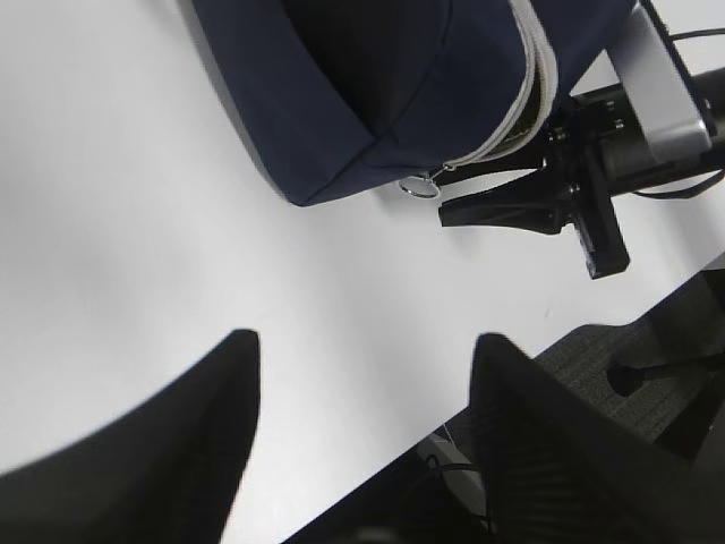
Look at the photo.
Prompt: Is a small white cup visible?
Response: Nope

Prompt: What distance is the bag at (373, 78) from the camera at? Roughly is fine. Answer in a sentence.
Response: The camera is separated from the bag at (373, 78) by 24 centimetres.

